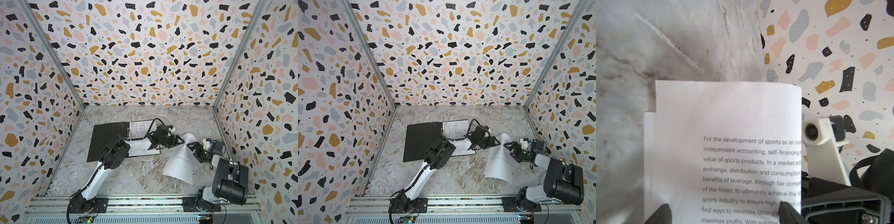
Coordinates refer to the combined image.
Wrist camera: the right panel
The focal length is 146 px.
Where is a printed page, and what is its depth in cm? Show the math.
Position in the image: (723, 127)
Opposite edges: (644, 166), (800, 168)
Apparent size = sqrt((800 - 644)**2 + (168 - 166)**2) = 156 px
Real size ~ 9.9 cm
Depth = focal length * real size / apparent size = 146 * 9.9 / 156 = 9.3 cm
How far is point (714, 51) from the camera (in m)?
0.170
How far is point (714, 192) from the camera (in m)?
0.091
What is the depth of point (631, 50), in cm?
9.2
